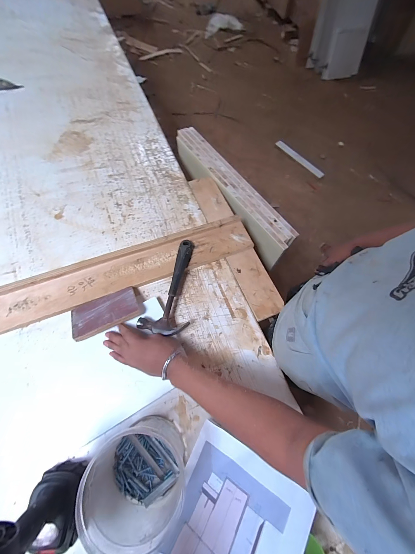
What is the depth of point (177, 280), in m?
0.547
